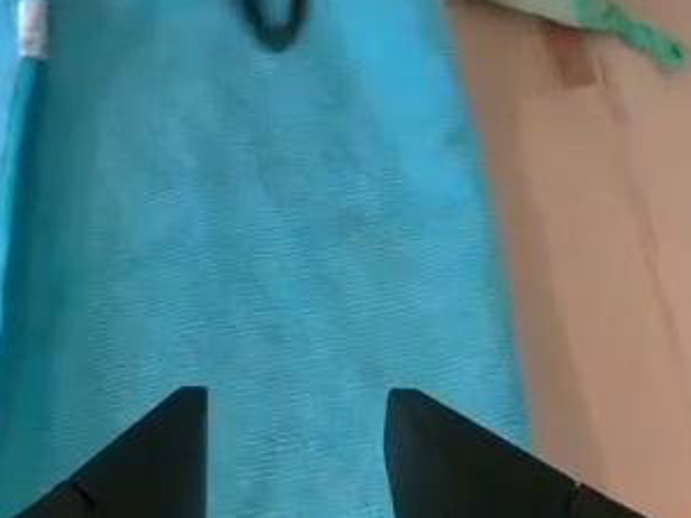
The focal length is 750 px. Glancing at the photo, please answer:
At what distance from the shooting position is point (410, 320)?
0.827 feet

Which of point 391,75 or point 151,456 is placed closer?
point 151,456

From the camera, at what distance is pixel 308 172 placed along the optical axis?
26.7cm

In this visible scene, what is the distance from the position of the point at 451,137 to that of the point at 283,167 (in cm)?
5.9

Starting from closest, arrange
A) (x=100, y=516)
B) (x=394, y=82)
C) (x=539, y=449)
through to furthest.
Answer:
(x=100, y=516) → (x=539, y=449) → (x=394, y=82)

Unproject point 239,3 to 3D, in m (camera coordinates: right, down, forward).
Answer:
(-0.041, -0.097, 0.285)

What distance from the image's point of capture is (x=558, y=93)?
27.7cm

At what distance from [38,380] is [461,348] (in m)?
0.141

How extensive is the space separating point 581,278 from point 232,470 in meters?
0.130

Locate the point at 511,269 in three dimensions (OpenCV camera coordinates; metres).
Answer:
(0.054, 0.004, 0.259)

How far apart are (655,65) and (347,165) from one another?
113 millimetres

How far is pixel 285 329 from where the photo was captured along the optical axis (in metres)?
0.250

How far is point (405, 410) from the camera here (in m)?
0.099

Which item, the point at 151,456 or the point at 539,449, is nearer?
the point at 151,456

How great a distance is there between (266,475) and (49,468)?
72mm

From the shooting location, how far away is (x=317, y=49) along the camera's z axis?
281 mm

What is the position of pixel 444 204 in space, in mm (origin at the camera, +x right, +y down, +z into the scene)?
(33, -18, 261)

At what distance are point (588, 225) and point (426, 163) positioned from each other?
57 mm

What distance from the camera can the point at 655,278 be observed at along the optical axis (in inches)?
10.17

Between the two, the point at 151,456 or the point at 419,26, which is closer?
the point at 151,456

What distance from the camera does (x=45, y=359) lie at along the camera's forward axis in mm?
241

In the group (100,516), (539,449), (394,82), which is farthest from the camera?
(394,82)

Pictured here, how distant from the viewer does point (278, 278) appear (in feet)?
0.836
